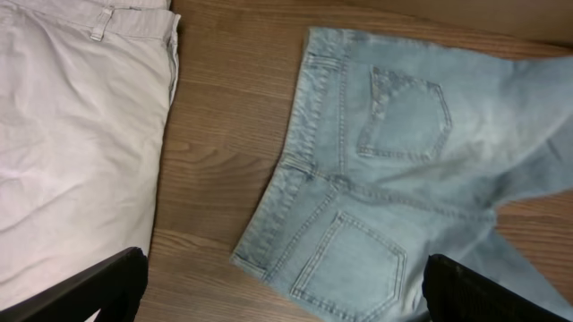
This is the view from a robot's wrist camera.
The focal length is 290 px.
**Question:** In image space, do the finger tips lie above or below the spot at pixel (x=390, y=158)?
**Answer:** below

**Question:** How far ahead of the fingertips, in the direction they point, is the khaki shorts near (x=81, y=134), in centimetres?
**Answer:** 26 centimetres

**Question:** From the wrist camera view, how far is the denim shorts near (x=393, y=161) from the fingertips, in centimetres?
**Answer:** 36 centimetres

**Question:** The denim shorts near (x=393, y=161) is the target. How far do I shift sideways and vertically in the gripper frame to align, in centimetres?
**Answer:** right by 15 centimetres / down by 11 centimetres

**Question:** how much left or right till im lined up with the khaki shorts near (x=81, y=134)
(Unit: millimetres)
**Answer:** left by 255 millimetres

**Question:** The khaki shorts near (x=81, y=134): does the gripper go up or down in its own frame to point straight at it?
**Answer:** down

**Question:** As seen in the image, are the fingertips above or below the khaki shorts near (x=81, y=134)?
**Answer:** below

